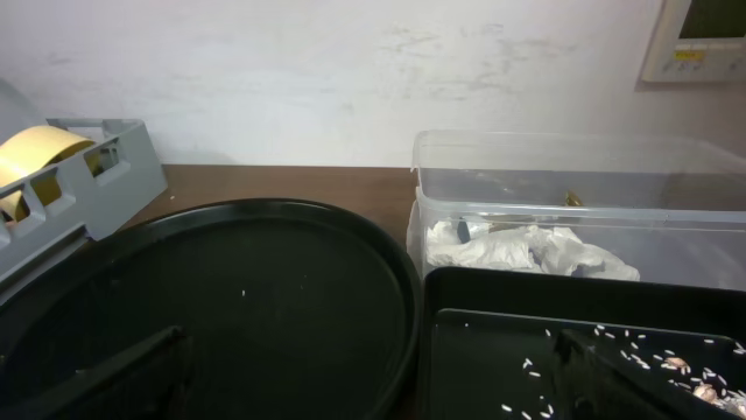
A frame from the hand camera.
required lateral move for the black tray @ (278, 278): left
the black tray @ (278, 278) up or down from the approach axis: down
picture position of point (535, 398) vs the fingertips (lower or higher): lower
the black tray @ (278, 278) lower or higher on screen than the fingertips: higher
